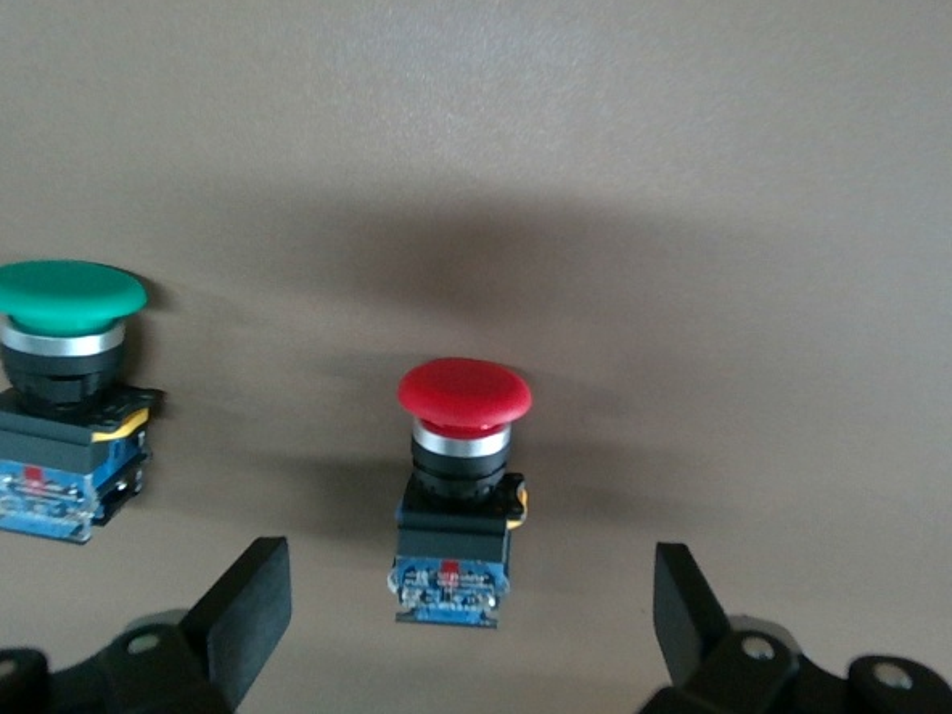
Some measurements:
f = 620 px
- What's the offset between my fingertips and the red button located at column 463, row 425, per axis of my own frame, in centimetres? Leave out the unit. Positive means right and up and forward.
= [-0.4, 3.4, 0.7]
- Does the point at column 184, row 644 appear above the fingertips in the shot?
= no
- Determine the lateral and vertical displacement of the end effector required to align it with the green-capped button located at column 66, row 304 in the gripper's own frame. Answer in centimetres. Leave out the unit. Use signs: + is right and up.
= [-10.8, 6.6]
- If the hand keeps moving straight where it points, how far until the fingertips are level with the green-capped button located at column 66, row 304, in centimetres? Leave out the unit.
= 0.6
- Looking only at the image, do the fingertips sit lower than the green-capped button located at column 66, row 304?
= yes
